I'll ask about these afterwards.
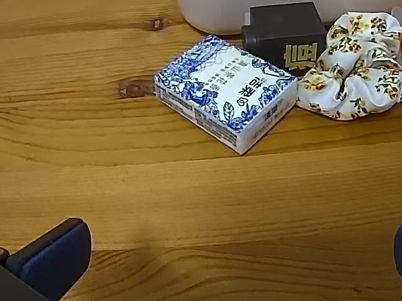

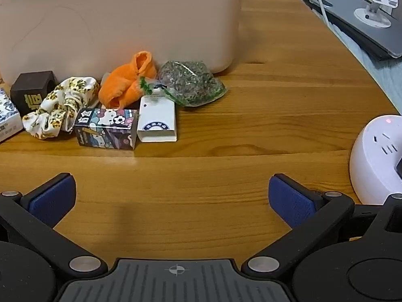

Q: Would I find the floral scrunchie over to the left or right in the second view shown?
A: left
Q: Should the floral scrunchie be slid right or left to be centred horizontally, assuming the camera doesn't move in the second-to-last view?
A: left
